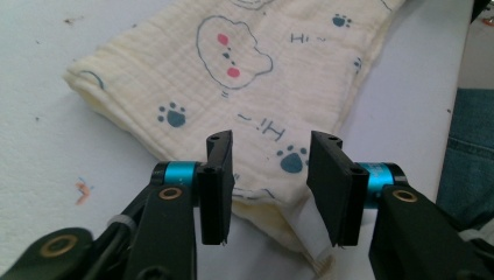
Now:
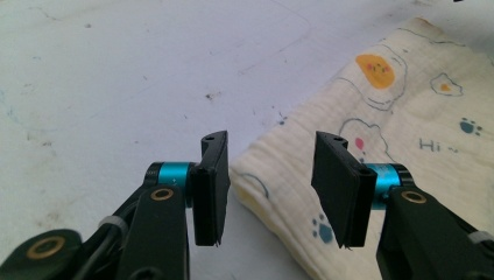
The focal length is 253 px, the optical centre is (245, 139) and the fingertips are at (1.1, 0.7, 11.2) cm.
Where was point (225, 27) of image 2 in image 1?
out of view
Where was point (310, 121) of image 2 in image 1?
[162, 19]
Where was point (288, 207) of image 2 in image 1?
[128, 94]
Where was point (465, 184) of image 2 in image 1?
[328, 65]
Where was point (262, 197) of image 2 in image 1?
[97, 89]
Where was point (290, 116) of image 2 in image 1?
[143, 17]
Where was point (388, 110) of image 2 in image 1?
[259, 10]
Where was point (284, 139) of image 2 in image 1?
[132, 37]
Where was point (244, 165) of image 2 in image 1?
[81, 64]
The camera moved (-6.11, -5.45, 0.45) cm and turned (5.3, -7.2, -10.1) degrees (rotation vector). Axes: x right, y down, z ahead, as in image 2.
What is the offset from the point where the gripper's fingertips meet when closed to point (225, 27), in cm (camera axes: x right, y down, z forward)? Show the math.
Match in image 1: out of view, so can't triangulate
Depth ≈ 26.6 cm
Right of the camera = (x - centre x) · depth / focal length = (225 - 245) · 26.6 / 253 = -2.1 cm
Down from the camera = (y - centre y) · depth / focal length = (27 - 139) · 26.6 / 253 = -11.8 cm
From the fingertips = (right, down, depth) - fingertips = (-2.1, -11.8, 26.6) - (1.1, 0.7, 11.2) = (-3.2, -12.5, 15.4) cm
Would closing now pinch that exact spot? no
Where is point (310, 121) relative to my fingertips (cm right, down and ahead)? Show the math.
Match in image 1: (162, 19)
Lens distortion: small
With the camera's turn undone = (162, 19) rotated by (-5.3, 7.2, 10.1) degrees = (217, 40)
Shift in x = 217 - 310 = -93 px
Pixels from centre = 217 - 245 = -28 px
Depth = (focal length · move right - pixels from centre · move ahead) / shift = (253 · (-6.11) - (-28) · 0.45) / (-93) = (-1545.83 - (-12.6)) / (-93) = -1533.23 / (-93) = 16.5 cm
Right of the camera = (x - centre x) · depth / focal length = (310 - 245) · 16.5 / 253 = 4.2 cm
Down from the camera = (y - centre y) · depth / focal length = (121 - 139) · 16.5 / 253 = -1.2 cm
From the fingertips = (right, down, depth) - fingertips = (4.2, -1.2, 16.5) - (1.1, 0.7, 11.2) = (3.1, -1.9, 5.3) cm
Would closing now pinch that exact spot? no
